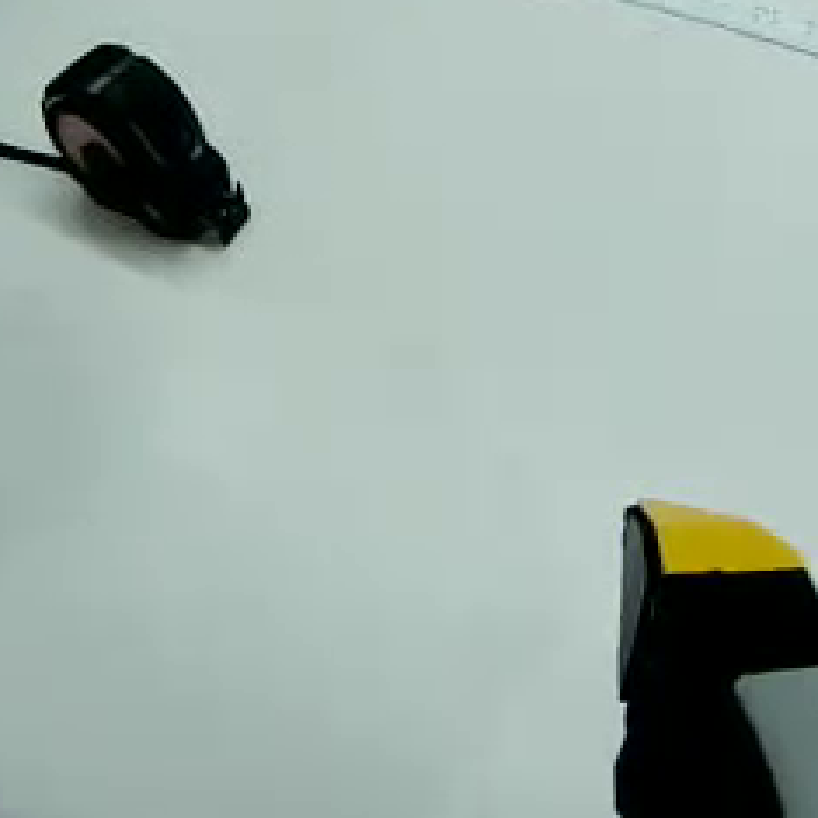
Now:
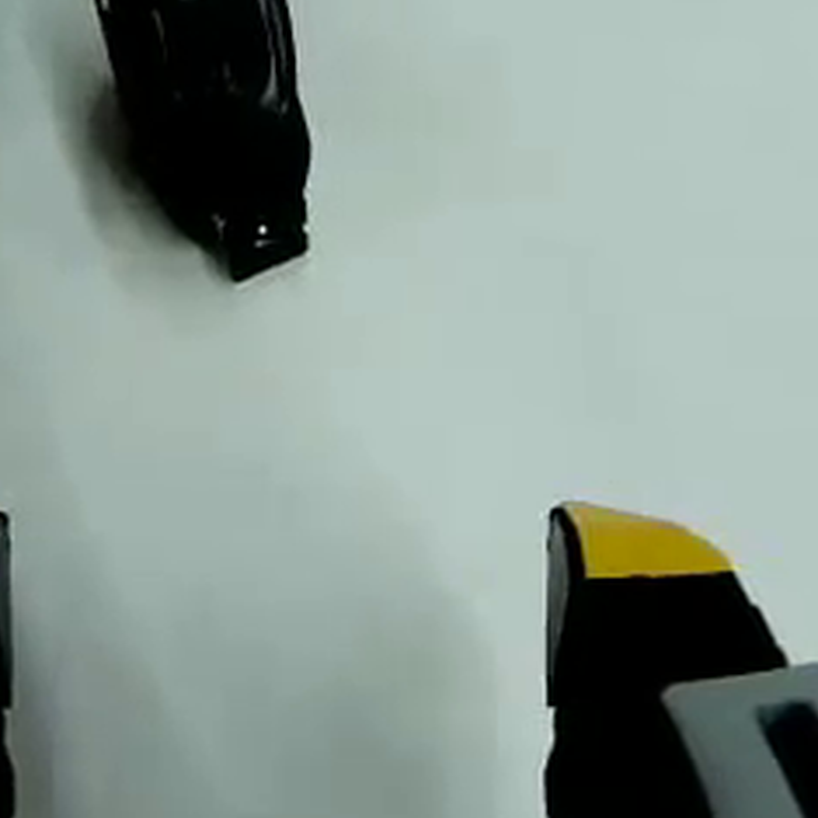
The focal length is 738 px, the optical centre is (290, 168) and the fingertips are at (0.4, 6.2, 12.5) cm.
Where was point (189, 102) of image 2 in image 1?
[166, 165]
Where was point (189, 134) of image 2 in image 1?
[168, 177]
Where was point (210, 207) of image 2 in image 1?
[196, 214]
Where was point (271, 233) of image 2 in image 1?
[229, 212]
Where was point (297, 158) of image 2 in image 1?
[222, 170]
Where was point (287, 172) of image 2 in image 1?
[220, 179]
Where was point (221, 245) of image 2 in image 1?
[211, 230]
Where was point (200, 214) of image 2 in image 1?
[191, 221]
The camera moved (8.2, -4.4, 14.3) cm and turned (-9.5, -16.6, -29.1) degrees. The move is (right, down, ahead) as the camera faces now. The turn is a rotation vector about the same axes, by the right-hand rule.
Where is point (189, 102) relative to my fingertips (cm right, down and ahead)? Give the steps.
Match in image 1: (166, 165)
Lens distortion: small
Without the rotation = (166, 165) rotated by (9.5, 16.6, 29.1) degrees = (421, 39)
Disparity in x = 421 - 189 = 232 px
Pixels from centre = 421 - 290 = 131 px
Depth = (focal length * move right - pixels from centre * move ahead) / disparity = (738 * 8.2 - 131 * 14.3) / 232 = (6051.6 - 1873.3) / 232 = 4178.3 / 232 = 18.0 cm
Right of the camera = (x - centre x) * depth / focal length = (189 - 290) * 18.0 / 738 = -2.5 cm
Down from the camera = (y - centre y) * depth / focal length = (102 - 168) * 18.0 / 738 = -1.6 cm
Offset = (right, down, depth) - fingertips = (-2.5, -1.6, 18.0) - (0.4, 6.2, 12.5) = (-2.9, -7.8, 5.5) cm
Is that point where the fingertips would close? no
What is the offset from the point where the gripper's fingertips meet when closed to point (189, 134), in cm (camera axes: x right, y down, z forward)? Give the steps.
Match in image 1: (168, 177)
Lens distortion: small
Without the rotation = (168, 177) rotated by (9.5, 16.6, 29.1) degrees = (417, 51)
Disparity in x = 417 - 189 = 228 px
Pixels from centre = 417 - 290 = 127 px
Depth = (focal length * move right - pixels from centre * move ahead) / disparity = (738 * 8.2 - 127 * 14.3) / 228 = (6051.6 - 1816.1) / 228 = 4235.5 / 228 = 18.6 cm
Right of the camera = (x - centre x) * depth / focal length = (189 - 290) * 18.6 / 738 = -2.5 cm
Down from the camera = (y - centre y) * depth / focal length = (134 - 168) * 18.6 / 738 = -0.9 cm
Offset = (right, down, depth) - fingertips = (-2.5, -0.9, 18.6) - (0.4, 6.2, 12.5) = (-2.9, -7.1, 6.1) cm
Is that point where the fingertips would close? no
